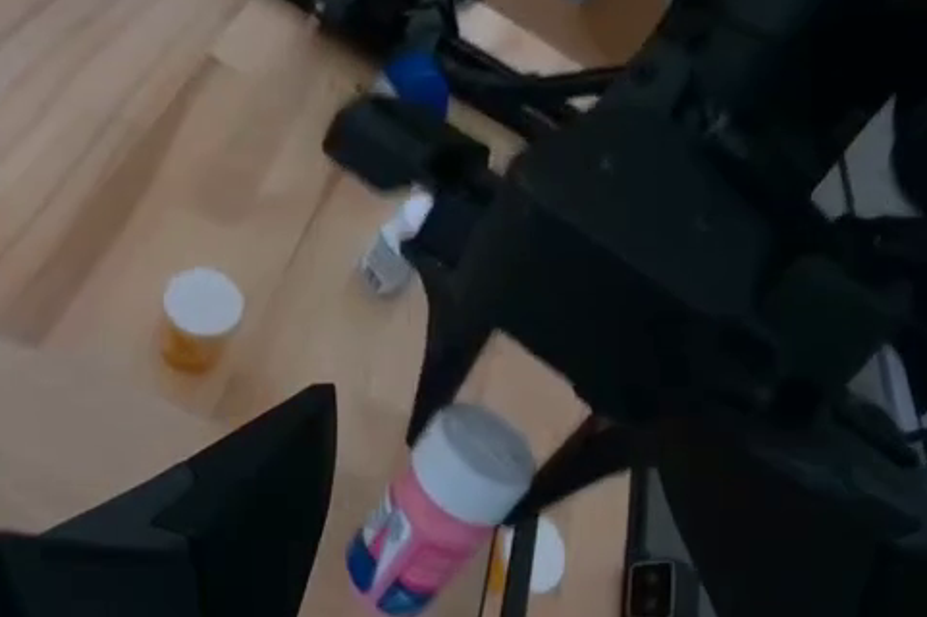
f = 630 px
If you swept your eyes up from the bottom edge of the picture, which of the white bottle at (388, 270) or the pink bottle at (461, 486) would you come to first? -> The pink bottle.
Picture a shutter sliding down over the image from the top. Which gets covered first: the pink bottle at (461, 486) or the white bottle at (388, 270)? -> The white bottle.
